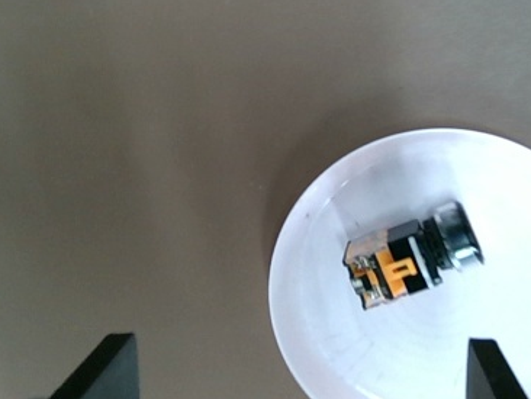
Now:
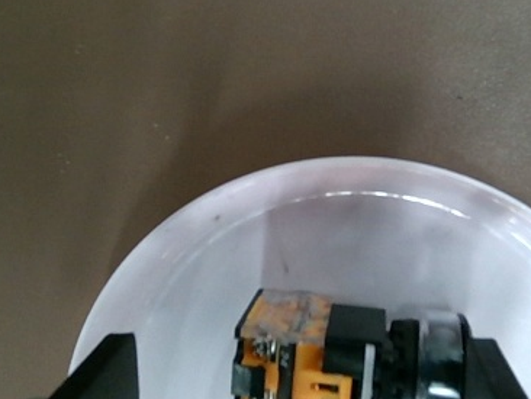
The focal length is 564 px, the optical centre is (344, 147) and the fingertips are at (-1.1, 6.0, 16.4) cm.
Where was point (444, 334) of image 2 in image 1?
[448, 214]
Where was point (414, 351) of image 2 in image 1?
[436, 231]
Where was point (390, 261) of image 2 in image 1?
[409, 191]
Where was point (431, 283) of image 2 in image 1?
[436, 191]
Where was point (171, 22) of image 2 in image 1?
[231, 127]
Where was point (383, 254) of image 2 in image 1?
[403, 189]
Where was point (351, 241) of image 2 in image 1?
[383, 191]
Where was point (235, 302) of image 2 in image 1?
[338, 252]
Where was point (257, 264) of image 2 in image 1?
[340, 228]
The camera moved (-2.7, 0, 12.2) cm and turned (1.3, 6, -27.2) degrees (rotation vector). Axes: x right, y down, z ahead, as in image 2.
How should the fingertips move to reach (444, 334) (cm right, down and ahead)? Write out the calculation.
Match in image 1: (448, 214)
Lens distortion: small
Without the rotation = (448, 214) rotated by (-1.3, -6, 27.2) degrees = (346, 252)
Shift in x = 346 − 444 = -98 px
Pixels from centre = 346 − 344 = 2 px
Depth = (focal length × move right − pixels from centre × move ahead) ÷ shift = (564 × (-2.7) − 2 × 12.2) ÷ (-98) = (-1522.8 − 24.4) ÷ (-98) = -1547.2 ÷ (-98) = 15.8 cm
Right of the camera = (x − centre x) × depth ÷ focal length = (444 − 344) × 15.8 ÷ 564 = 2.8 cm
Down from the camera = (y − centre y) × depth ÷ focal length = (334 − 147) × 15.8 ÷ 564 = 5.2 cm
From the fingertips = (right, down, depth) − fingertips = (2.8, 5.2, 15.8) − (-1.1, 6.0, 16.4) = (3.9, -0.8, -0.6) cm
If I closed now, would that point be between the fingertips? maybe
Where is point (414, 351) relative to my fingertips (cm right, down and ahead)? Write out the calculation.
Match in image 1: (436, 231)
Lens distortion: small
Without the rotation = (436, 231) rotated by (-1.3, -6, 27.2) degrees = (327, 262)
Shift in y = 262 − 351 = -89 px
Pixels from centre = 262 − 147 = 115 px
Depth = (focal length × move down − pixels from centre × move ahead) ÷ shift = (564 × 0 − 115 × 12.2) ÷ (-89) = (0 − 1403) ÷ (-89) = -1403 ÷ (-89) = 15.8 cm
Right of the camera = (x − centre x) × depth ÷ focal length = (414 − 344) × 15.8 ÷ 564 = 2.0 cm
Down from the camera = (y − centre y) × depth ÷ focal length = (351 − 147) × 15.8 ÷ 564 = 5.7 cm
From the fingertips = (right, down, depth) − fingertips = (2.0, 5.7, 15.8) − (-1.1, 6.0, 16.4) = (3.1, -0.3, -0.6) cm
If I closed now, would that point be between the fingertips? maybe
